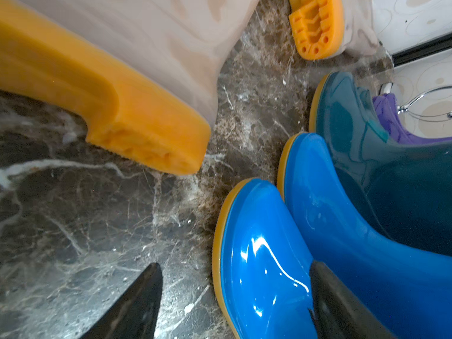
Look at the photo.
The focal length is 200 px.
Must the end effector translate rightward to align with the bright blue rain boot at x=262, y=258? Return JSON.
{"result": true}
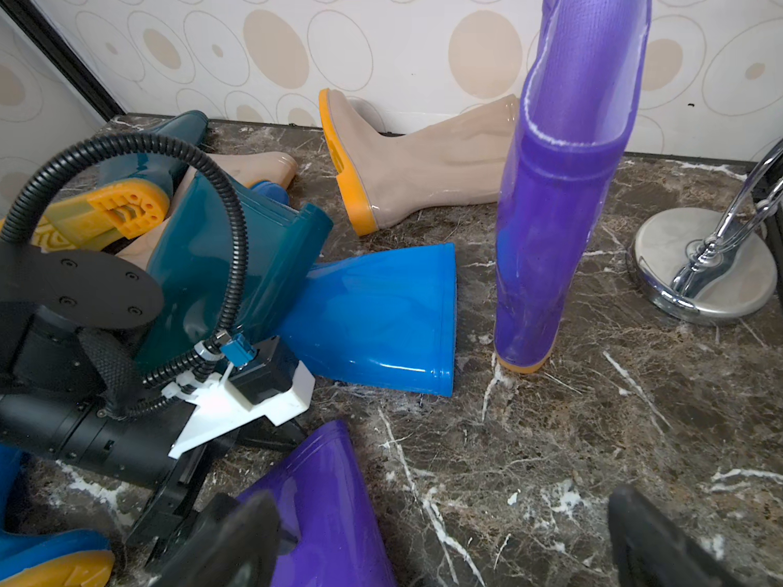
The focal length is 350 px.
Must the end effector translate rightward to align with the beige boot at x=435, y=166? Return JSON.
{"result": false}
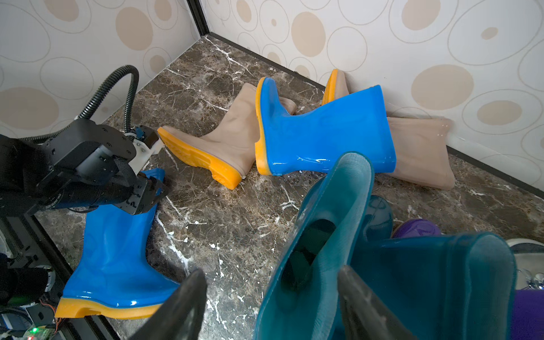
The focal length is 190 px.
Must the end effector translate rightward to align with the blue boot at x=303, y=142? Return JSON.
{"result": true}
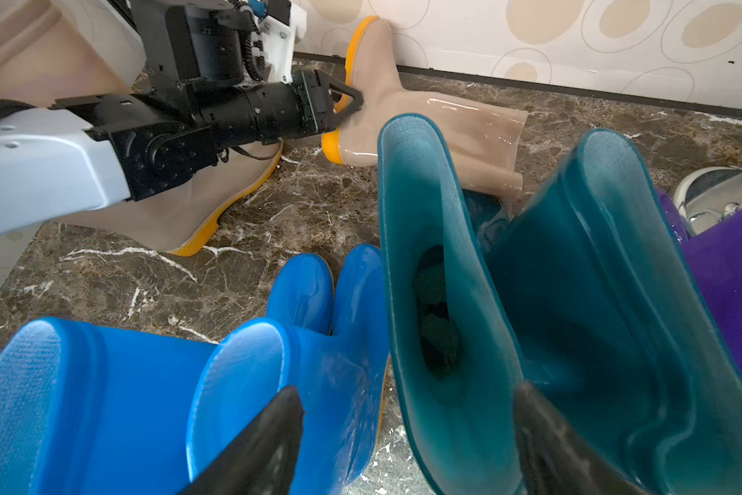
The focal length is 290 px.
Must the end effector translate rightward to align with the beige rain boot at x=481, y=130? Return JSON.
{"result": true}
